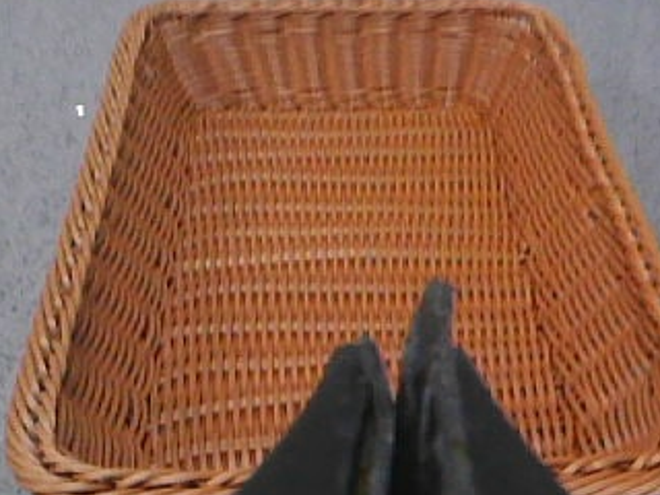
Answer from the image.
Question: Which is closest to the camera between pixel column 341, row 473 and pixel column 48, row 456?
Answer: Pixel column 341, row 473

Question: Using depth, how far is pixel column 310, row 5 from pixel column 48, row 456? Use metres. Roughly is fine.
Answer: ~0.32 m

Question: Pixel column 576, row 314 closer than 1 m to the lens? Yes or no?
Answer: Yes

